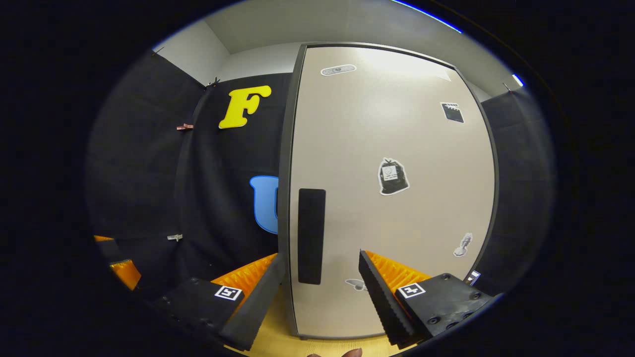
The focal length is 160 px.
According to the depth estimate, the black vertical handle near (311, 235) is 188 mm from the camera.
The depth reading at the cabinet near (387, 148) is 181 mm.
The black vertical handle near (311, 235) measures 33 mm across.
